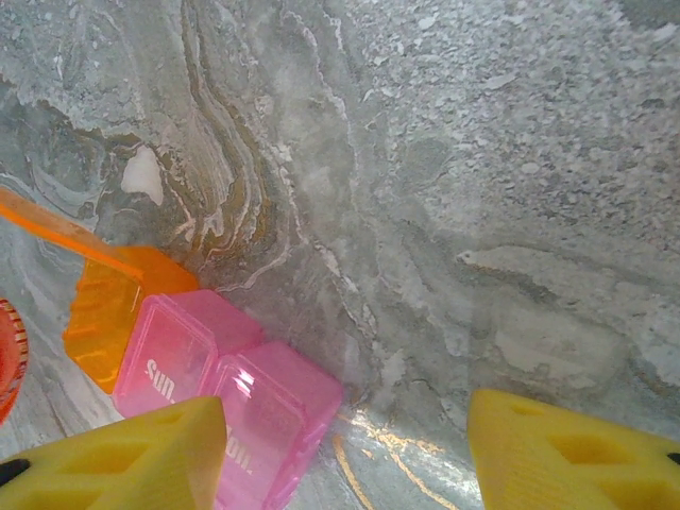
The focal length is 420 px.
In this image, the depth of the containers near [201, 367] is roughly 10 centimetres.
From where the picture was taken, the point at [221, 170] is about 13 centimetres away.
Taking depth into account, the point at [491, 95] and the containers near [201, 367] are 9 centimetres apart.
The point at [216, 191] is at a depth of 13 centimetres.
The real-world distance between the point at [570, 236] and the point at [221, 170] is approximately 10 centimetres.
